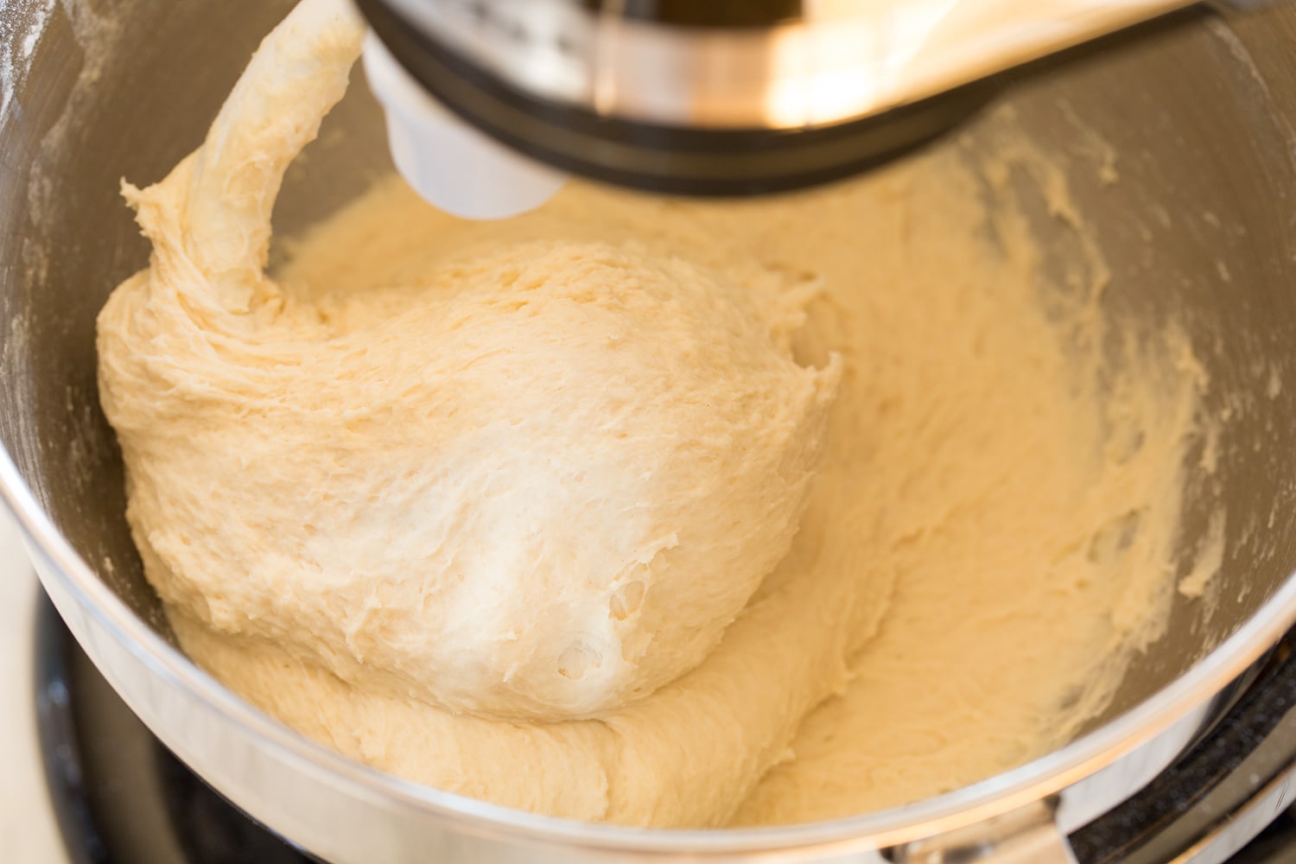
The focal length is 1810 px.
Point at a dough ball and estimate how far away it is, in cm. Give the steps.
Pixel: (474, 470)
Opposite edges: (132, 480), (816, 460)
Apparent size = √((816 − 132)² + (480 − 460)²) = 684 px
Physical size ≈ 12.5 cm
Distance = focal length × physical size ÷ apparent size = 1810 × 12.5 ÷ 684 = 33.1 cm
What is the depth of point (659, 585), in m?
0.331
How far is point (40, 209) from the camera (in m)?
0.328
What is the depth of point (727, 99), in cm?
22.0
